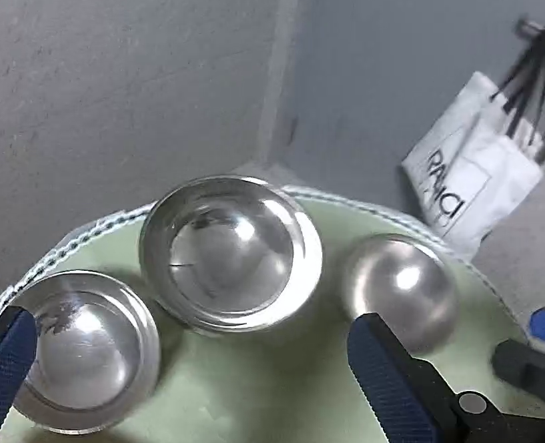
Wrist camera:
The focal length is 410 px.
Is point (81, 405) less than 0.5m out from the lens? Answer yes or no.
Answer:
yes
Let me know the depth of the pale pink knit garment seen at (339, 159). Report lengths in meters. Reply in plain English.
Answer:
I don't see a pale pink knit garment.
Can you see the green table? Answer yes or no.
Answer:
yes
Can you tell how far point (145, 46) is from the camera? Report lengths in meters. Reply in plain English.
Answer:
The depth of point (145, 46) is 0.969m.
